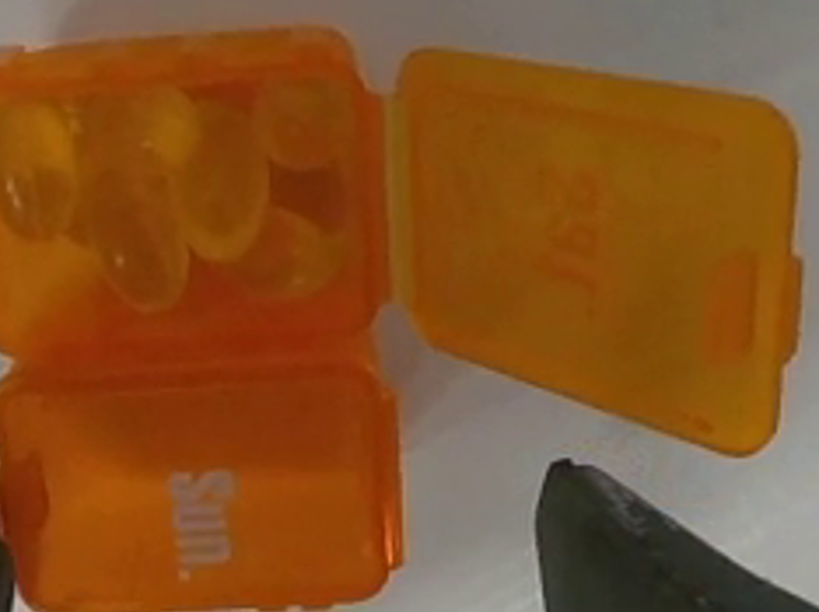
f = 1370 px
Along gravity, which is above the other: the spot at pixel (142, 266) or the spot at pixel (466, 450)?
spot at pixel (142, 266)
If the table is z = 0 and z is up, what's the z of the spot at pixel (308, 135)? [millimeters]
24
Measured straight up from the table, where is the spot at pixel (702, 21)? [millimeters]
0
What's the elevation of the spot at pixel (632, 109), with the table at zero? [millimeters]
39
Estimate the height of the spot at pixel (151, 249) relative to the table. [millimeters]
24
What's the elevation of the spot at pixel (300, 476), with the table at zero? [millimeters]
30
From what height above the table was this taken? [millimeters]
144
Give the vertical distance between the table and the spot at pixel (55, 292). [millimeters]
23
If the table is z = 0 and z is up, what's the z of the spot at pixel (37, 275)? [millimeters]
23
